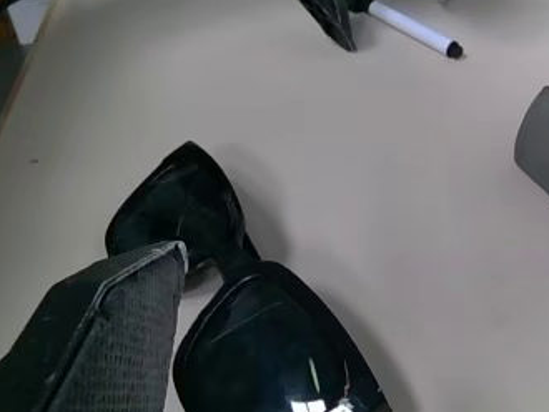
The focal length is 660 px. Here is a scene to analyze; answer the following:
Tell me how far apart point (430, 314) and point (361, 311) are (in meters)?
0.024

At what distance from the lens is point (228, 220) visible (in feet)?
0.755

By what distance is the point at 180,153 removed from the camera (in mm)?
261

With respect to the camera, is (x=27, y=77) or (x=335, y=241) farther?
(x=27, y=77)

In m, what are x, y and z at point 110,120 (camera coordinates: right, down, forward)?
(-0.077, -0.041, 0.322)

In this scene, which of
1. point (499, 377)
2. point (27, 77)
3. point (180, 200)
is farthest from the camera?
point (27, 77)

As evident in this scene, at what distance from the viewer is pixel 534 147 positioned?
0.260m

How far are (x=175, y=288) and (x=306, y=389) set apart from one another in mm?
96

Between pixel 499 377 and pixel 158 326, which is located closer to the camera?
pixel 158 326

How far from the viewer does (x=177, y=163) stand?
0.256 m

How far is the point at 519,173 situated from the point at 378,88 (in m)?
0.090

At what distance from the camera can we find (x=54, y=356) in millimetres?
66

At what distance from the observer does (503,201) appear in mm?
260

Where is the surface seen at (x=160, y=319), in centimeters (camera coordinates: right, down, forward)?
(-1.5, 1.5, 9.0)

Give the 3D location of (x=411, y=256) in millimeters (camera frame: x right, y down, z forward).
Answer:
(52, 19, 240)

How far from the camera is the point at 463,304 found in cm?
22.1

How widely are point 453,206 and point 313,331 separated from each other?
99mm

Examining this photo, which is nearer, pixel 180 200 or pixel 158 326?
pixel 158 326

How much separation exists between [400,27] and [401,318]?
20.6 centimetres

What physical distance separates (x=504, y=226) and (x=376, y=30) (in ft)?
0.559

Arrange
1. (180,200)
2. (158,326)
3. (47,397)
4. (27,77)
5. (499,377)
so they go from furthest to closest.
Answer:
(27,77), (180,200), (499,377), (158,326), (47,397)

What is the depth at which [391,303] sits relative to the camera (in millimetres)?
225

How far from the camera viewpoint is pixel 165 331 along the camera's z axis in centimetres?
9.2
